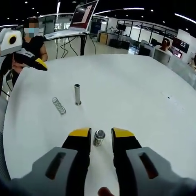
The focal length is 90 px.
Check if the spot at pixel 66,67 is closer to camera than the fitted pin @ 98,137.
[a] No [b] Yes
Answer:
[a]
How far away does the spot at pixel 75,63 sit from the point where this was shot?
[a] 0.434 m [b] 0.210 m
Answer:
[a]
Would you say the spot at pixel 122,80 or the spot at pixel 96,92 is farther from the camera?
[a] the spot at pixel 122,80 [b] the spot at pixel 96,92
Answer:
[a]
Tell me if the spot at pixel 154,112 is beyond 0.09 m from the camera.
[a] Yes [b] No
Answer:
[a]
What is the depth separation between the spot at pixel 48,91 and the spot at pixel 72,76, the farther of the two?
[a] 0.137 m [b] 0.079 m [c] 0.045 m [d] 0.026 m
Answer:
[b]
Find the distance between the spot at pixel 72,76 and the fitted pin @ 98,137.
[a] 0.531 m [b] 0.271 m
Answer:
[b]
